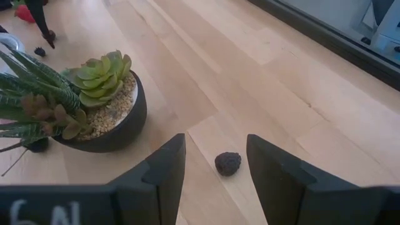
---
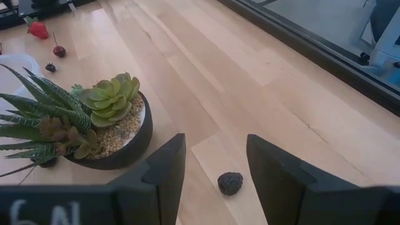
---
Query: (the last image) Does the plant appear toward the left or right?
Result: left
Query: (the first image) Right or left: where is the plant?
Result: left
